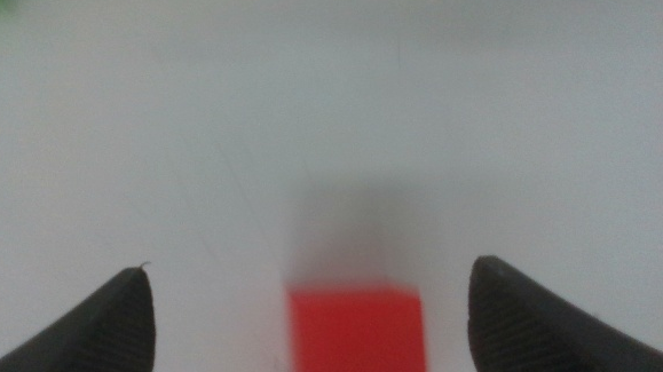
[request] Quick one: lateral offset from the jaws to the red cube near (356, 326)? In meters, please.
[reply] right 0.019 meters
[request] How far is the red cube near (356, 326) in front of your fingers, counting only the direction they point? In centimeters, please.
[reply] about 6.8 centimeters
